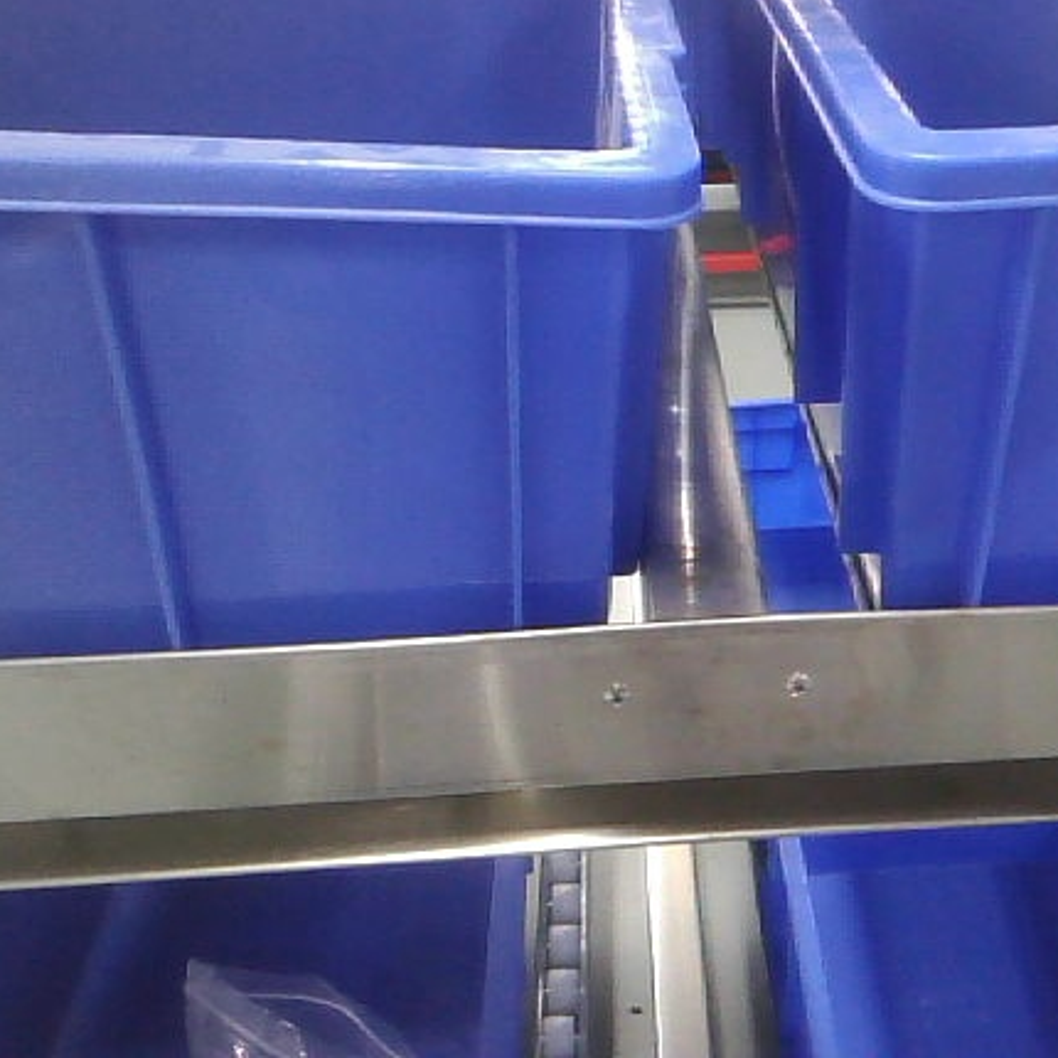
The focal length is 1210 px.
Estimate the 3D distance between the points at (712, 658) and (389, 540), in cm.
10.5
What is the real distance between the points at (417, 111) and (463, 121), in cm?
2.4
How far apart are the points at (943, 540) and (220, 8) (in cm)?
44.4
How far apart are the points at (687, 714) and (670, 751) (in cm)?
1.6
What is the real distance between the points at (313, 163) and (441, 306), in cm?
5.2
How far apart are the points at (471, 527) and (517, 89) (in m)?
0.327
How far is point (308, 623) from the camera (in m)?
0.374
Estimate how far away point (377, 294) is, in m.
0.317
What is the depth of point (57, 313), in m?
0.311
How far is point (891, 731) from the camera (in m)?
0.399
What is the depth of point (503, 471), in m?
0.349
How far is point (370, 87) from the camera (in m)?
0.605
